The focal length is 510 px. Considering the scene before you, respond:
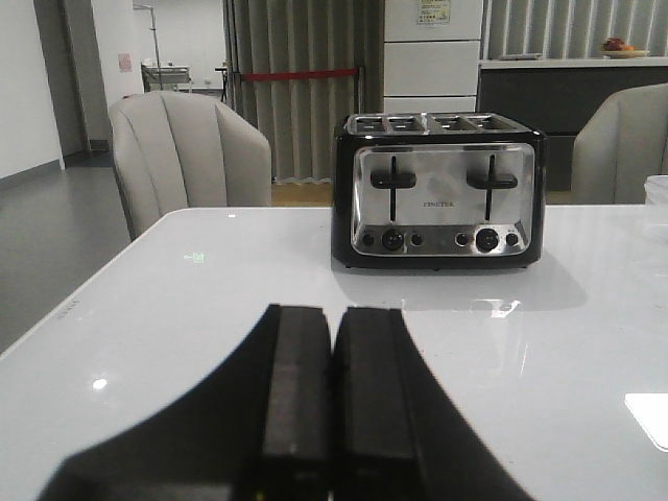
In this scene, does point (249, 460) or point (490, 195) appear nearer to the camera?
point (249, 460)

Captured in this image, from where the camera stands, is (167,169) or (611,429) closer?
(611,429)

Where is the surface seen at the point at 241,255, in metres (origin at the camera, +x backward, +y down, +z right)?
(-0.715, 0.039, -0.130)

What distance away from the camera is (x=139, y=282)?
634mm

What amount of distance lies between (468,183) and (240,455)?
57.5 cm

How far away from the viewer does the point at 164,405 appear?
0.411 meters

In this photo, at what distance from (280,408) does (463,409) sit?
35.7cm

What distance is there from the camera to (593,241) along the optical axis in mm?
743

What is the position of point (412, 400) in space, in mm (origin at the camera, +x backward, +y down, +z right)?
(-82, 28, 12)

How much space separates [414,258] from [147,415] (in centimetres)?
35.2

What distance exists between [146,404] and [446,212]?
39.0 cm

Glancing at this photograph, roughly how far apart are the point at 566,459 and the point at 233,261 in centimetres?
46.7

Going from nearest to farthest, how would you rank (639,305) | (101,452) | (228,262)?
(101,452) → (639,305) → (228,262)

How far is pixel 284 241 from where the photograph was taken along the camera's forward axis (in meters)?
0.762

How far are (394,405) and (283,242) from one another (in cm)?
68.2

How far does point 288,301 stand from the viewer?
22.79 inches

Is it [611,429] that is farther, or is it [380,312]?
[611,429]

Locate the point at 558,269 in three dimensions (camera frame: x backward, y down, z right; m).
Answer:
(-0.654, 0.054, 0.284)

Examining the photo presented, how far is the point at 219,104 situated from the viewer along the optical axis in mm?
1633

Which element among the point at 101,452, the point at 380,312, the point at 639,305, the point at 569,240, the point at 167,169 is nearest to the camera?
the point at 101,452

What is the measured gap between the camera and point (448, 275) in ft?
2.102

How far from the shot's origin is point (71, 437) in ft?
1.241

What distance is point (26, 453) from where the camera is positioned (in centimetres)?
36.3
